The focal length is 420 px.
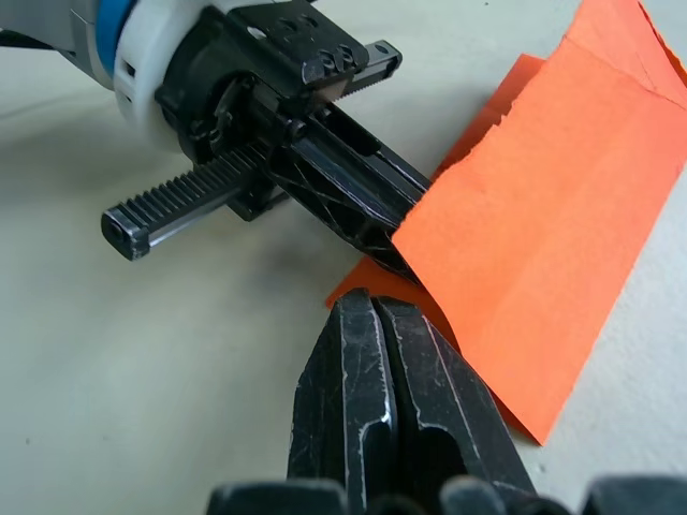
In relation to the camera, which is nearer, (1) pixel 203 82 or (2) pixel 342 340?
(2) pixel 342 340

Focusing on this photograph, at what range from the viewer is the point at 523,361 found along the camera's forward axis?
0.113 metres

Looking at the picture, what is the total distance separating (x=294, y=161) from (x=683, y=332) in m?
0.130

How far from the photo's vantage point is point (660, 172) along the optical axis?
14.5 centimetres

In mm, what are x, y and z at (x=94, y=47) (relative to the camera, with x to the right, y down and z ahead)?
(-79, -66, 131)

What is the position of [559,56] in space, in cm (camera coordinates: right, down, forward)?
(7.1, -6.5, 13.6)

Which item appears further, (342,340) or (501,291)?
(501,291)

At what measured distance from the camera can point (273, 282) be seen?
15.6cm

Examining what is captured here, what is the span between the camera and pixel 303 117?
121 millimetres

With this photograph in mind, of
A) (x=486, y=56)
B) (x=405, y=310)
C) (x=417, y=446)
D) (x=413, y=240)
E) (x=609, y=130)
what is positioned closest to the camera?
(x=417, y=446)

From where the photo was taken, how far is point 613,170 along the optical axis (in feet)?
0.451

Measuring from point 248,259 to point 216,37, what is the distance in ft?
0.258

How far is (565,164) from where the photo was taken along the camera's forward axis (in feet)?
0.424

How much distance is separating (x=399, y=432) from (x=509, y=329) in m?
0.063

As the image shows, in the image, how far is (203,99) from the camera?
11.7cm

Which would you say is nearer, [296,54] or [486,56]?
[296,54]

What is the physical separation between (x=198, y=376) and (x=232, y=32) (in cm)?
10.6

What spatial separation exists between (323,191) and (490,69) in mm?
132

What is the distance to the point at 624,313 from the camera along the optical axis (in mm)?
131

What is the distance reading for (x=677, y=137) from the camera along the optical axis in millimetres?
151

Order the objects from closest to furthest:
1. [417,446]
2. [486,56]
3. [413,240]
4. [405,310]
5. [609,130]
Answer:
[417,446]
[405,310]
[413,240]
[609,130]
[486,56]

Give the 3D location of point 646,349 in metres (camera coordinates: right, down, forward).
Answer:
(0.092, 0.029, 0.125)
